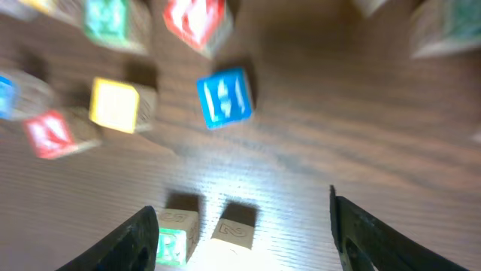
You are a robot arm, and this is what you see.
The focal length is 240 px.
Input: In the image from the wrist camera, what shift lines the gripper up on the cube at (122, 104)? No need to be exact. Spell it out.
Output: Eight centimetres to the left; two centimetres up
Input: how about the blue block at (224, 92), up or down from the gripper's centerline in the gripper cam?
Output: Up
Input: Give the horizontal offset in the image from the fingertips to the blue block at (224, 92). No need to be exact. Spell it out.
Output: One centimetre to the left
